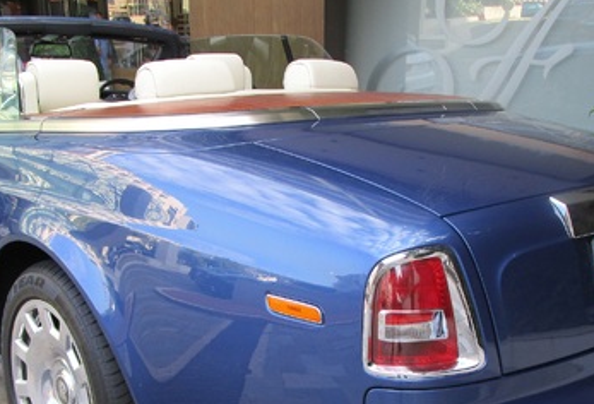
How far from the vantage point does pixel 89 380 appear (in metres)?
2.13

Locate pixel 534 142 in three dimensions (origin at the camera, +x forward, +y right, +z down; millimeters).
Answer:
(2233, 700, -171)

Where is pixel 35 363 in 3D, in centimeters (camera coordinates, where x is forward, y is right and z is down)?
(246, -89, 55)

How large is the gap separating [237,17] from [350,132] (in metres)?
5.96

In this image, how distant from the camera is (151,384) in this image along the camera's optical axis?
197 cm

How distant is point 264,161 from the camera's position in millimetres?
1954

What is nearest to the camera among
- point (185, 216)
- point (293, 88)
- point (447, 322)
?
point (447, 322)

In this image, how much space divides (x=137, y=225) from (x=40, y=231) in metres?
0.48

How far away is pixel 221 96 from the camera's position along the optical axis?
2.89 metres

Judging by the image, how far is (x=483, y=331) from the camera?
5.27 feet

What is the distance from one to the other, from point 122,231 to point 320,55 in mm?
2446

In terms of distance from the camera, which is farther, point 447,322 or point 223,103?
point 223,103

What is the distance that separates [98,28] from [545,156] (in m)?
2.48

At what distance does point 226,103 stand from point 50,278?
839mm

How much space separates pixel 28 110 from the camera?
280 cm

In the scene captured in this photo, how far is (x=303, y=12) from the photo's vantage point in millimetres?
7511

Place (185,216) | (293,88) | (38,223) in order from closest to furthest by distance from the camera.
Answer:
(185,216)
(38,223)
(293,88)

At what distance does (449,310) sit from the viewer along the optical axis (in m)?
1.60

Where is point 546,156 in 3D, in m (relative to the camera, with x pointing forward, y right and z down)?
(2.08, 0.69, -0.12)

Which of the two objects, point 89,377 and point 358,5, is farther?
point 358,5

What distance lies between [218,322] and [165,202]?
0.36 metres

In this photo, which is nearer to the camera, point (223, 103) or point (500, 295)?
point (500, 295)

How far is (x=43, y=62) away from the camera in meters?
2.95
